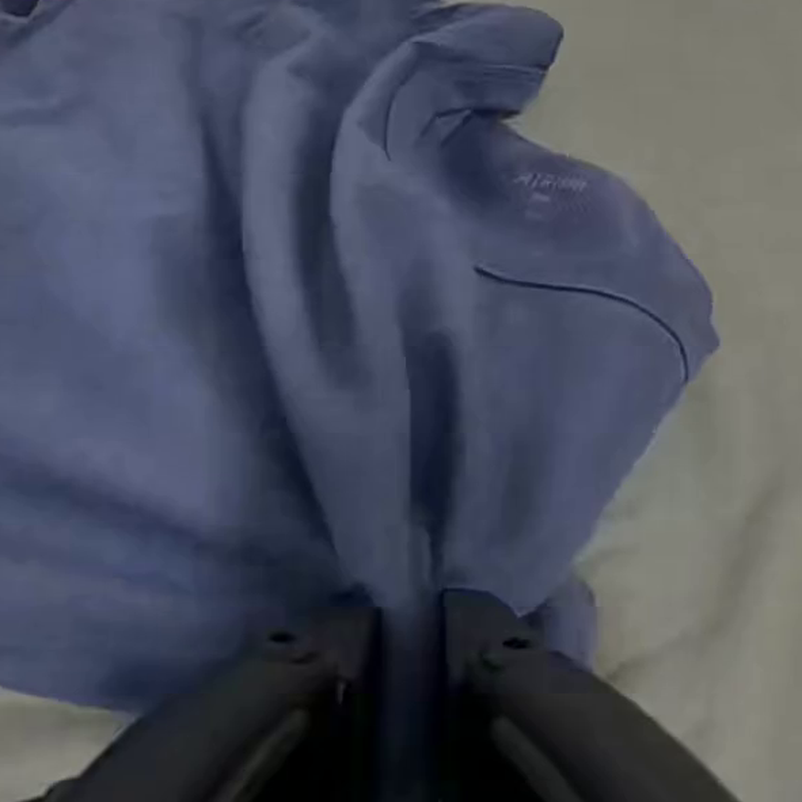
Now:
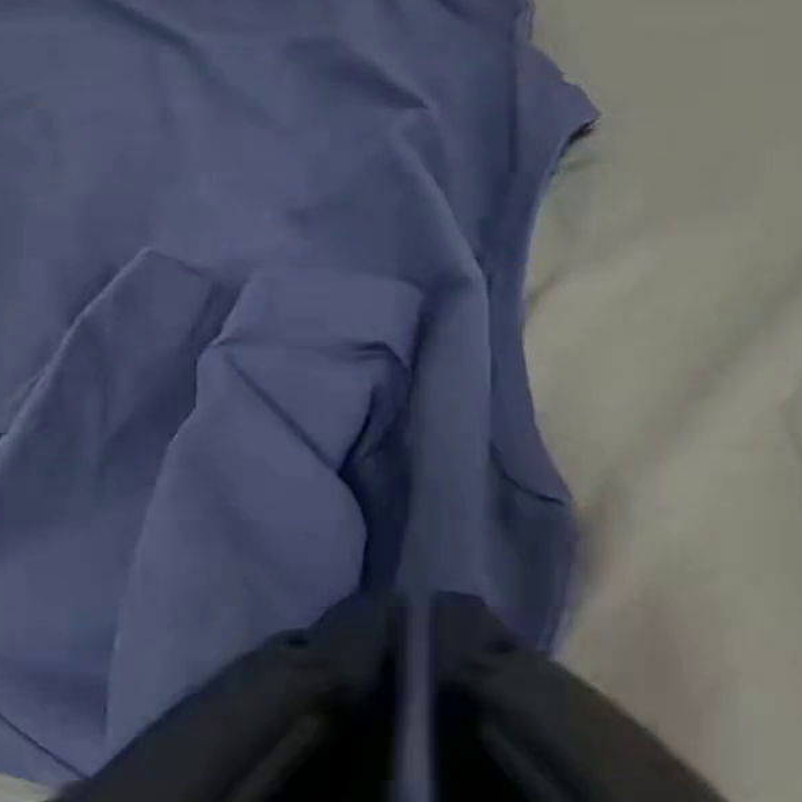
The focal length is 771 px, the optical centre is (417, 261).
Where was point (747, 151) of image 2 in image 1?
out of view
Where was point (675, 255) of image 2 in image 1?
out of view
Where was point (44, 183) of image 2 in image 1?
[71, 248]
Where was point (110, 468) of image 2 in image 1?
out of view
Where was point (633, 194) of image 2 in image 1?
out of view
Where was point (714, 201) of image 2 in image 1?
out of view
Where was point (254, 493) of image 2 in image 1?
out of view
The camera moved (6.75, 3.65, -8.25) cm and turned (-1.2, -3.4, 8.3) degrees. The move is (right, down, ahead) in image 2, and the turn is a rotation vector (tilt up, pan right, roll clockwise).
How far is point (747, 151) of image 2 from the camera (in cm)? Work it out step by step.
Match in image 1: out of view, so can't triangulate
Estimated depth ≈ 31.2 cm
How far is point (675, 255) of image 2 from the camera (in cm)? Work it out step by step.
Match in image 1: out of view, so can't triangulate
Estimated depth ≈ 27.2 cm
